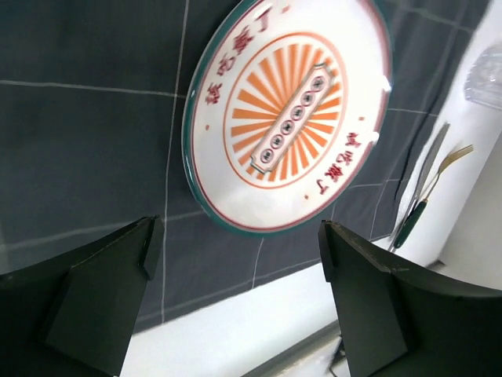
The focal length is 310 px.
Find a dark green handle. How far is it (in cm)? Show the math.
Location: (416, 214)
Endpoints: (395, 247), (423, 200)
Apparent span = √((423 - 395)² + (247 - 200)²) = 55 px
Actual span ≈ 8.3 cm
Distance = focal length × actual span / apparent span = 310 × 8.3 / 55 = 46.8 cm
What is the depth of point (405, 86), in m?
0.313
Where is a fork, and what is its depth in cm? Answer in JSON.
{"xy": [453, 156], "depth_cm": 47.2}
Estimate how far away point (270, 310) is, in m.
0.380
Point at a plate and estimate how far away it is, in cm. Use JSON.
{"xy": [290, 86], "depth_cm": 23.3}
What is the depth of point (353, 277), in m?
0.107
